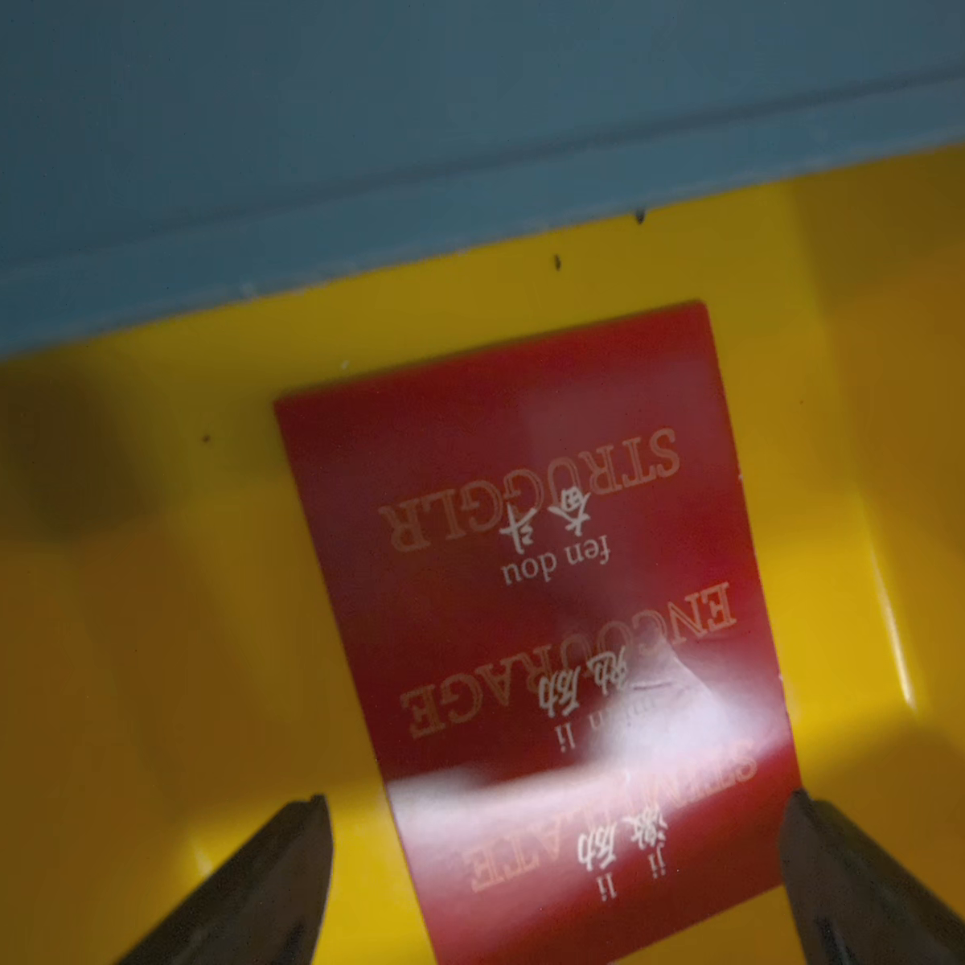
**Question:** In a straight line, how far is the postcards at column 527, row 542 from the fingertips? I need it in m. Answer in JSON.
**Answer:** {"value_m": 0.051}

